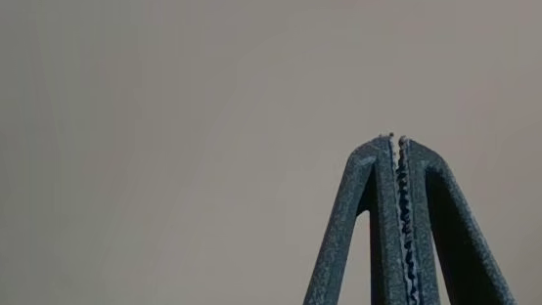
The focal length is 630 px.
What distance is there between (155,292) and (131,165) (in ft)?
0.794

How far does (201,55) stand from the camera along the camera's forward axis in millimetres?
632

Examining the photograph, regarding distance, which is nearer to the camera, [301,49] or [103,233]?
[301,49]

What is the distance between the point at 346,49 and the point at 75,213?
393 millimetres

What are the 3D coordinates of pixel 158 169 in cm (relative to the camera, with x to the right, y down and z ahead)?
(-12.6, 2.0, 73.5)

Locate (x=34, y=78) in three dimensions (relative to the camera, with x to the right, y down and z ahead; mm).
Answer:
(-232, -73, 659)

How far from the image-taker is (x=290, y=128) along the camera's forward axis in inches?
27.16

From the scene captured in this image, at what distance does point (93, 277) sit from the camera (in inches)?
34.29

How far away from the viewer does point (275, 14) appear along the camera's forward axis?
0.598 meters

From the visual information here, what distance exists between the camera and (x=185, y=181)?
29.40 inches

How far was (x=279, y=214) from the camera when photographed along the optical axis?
2.573 ft

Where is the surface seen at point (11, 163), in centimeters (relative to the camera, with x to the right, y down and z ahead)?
(-28.6, 1.4, 73.2)

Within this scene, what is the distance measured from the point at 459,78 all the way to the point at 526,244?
31.3 cm

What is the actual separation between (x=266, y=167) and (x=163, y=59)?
17.4 cm

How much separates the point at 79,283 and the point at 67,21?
1.341ft

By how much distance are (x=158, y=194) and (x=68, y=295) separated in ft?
0.827

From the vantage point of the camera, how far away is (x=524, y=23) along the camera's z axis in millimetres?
588

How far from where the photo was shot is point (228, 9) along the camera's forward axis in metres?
0.596

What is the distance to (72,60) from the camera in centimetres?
64.3
